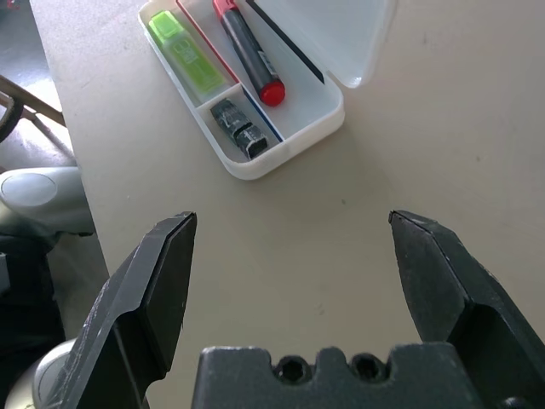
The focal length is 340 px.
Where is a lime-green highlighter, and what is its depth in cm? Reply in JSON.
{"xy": [188, 60], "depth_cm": 25.5}
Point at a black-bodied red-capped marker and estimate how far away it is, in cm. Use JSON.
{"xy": [267, 84], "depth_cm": 22.7}
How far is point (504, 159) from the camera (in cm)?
18.6
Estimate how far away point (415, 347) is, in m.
0.063
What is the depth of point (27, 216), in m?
0.396
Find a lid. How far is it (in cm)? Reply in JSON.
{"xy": [339, 33], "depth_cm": 19.5}
